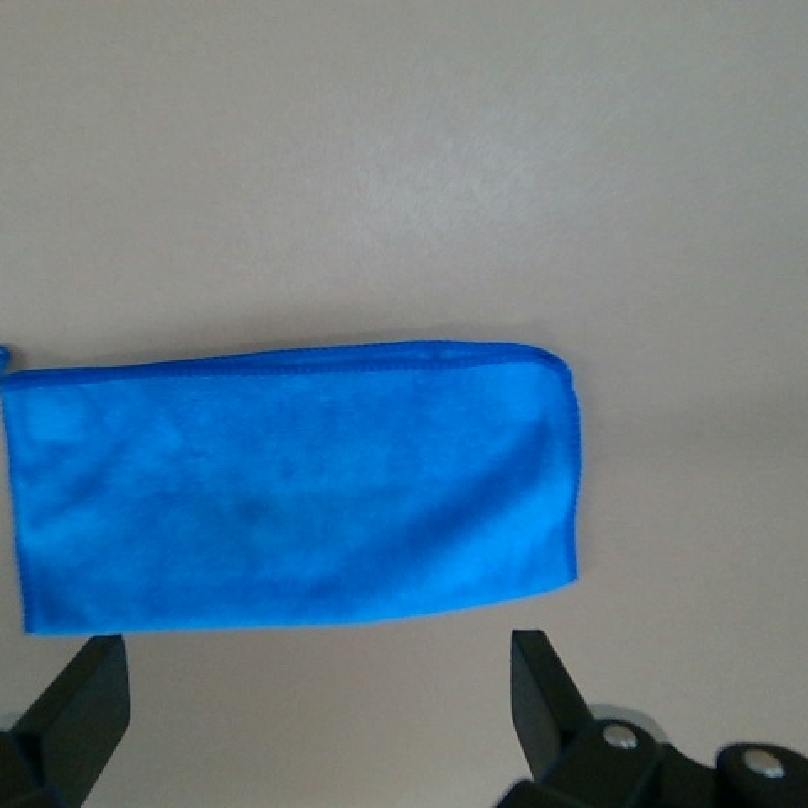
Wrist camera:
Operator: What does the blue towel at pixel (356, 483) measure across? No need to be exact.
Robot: 15 centimeters
